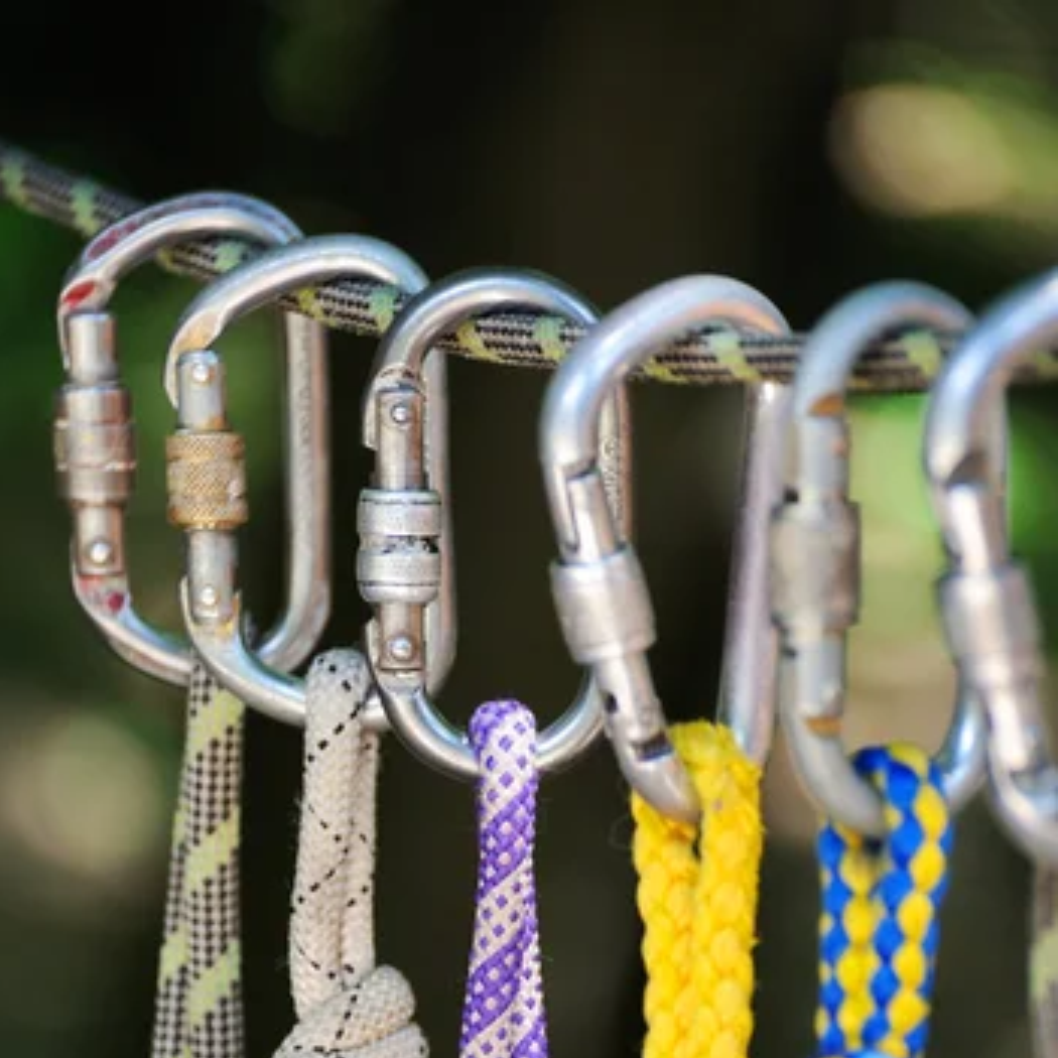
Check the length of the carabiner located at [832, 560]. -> 102 millimeters.
